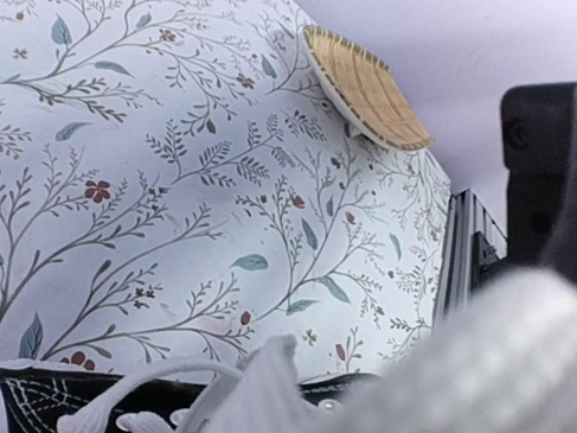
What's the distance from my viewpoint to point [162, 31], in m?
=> 0.284 m
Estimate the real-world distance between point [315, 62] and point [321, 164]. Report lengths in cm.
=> 10.1 cm
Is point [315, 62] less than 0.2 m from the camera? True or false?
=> false
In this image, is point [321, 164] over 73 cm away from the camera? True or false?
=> false
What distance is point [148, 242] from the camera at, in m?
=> 0.191 m
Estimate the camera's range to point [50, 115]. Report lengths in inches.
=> 7.3 in
